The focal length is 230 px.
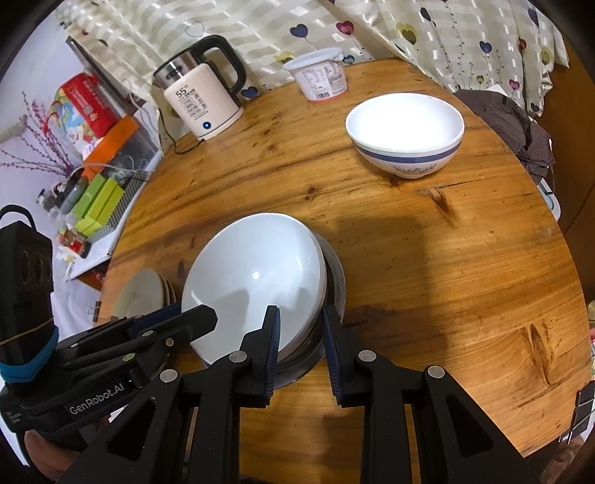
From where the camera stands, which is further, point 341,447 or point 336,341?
point 341,447

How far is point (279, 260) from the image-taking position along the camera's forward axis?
0.168m

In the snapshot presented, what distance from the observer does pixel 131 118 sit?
1.853ft

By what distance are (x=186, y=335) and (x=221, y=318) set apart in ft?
0.169

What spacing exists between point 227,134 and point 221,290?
0.408 metres

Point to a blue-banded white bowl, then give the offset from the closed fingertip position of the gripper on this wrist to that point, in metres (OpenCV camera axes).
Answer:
[405,130], offset (0.115, -0.166, 0.069)

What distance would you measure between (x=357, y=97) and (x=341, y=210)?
0.868ft

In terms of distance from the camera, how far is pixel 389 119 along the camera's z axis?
0.198 m

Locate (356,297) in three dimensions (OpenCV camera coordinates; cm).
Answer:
(4.6, 3.4, 16.9)

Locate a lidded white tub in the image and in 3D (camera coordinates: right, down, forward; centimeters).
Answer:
(320, 76), at (4.0, -30.6, 31.0)

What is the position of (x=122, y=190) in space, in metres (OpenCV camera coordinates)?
(-0.564, -0.201, 0.558)

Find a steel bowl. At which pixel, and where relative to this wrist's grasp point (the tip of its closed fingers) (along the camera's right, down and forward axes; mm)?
(335, 276), offset (23, -22, 15)

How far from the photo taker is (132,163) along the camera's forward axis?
618 mm

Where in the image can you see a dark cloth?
(513, 127)

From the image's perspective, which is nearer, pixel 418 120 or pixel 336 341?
pixel 336 341

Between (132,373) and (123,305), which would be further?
(123,305)

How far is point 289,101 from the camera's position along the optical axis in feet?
1.368

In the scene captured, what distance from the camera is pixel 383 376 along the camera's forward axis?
0.212 feet

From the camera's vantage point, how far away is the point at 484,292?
126 mm

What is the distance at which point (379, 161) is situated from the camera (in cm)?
16.8

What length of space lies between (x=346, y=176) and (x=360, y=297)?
0.448 ft

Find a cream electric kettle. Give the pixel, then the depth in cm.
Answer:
[201,104], 40.8 cm
